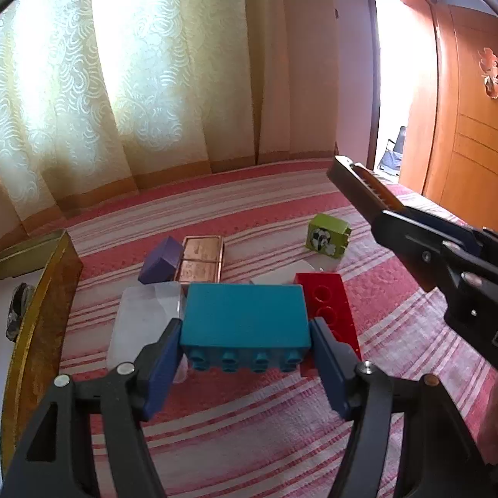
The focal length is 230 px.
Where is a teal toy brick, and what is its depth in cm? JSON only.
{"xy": [243, 310], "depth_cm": 11.3}
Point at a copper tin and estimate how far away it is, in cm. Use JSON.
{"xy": [201, 259], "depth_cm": 21.2}
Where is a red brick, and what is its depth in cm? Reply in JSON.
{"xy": [330, 306], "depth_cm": 13.3}
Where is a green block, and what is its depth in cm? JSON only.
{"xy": [327, 235], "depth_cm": 22.4}
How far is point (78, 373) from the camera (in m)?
0.13
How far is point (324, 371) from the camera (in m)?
0.09
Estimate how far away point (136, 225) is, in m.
0.30
